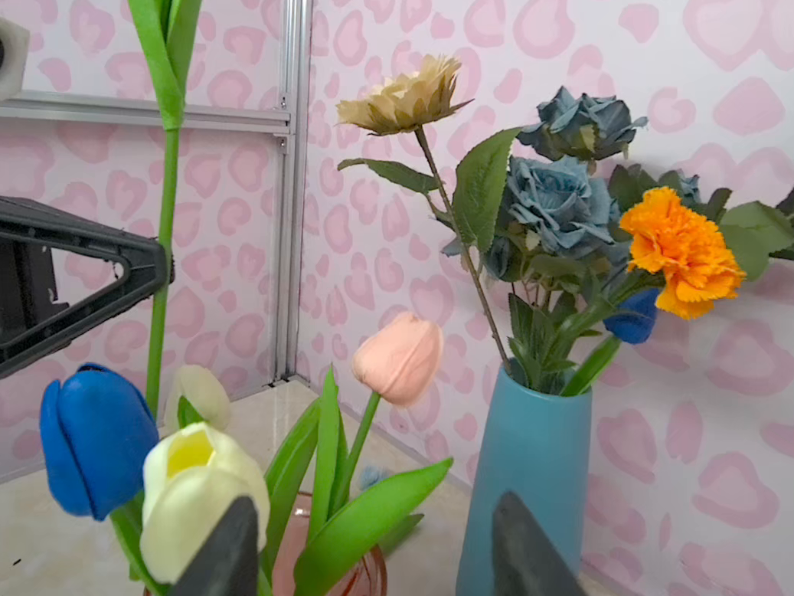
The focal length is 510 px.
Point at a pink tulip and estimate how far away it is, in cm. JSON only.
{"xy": [397, 355], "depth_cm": 23.9}
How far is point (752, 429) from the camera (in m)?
0.435
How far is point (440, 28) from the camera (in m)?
0.644
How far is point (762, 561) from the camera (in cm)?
43.4
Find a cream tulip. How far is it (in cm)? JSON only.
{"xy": [199, 483], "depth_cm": 12.4}
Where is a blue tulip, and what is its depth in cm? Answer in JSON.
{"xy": [96, 439], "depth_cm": 15.8}
